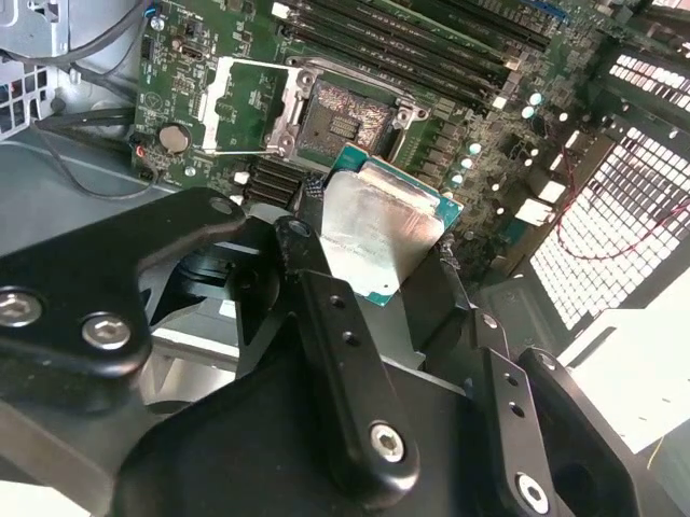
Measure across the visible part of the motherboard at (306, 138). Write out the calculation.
True size ≈ 30.2 cm
Opposite edges: (135, 138), (562, 138)
Size in the image = 562 - 135 = 427 px
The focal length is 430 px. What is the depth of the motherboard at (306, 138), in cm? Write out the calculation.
Depth = focal length × true size / size in the image = 430 × 30.2 / 427 = 30.4 cm
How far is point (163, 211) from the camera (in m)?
0.092
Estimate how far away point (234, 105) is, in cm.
29.8
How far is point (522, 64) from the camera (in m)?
0.277
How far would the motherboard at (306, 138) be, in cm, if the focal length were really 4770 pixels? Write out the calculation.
Depth = focal length × true size / size in the image = 4770 × 30.2 / 427 = 337.4 cm
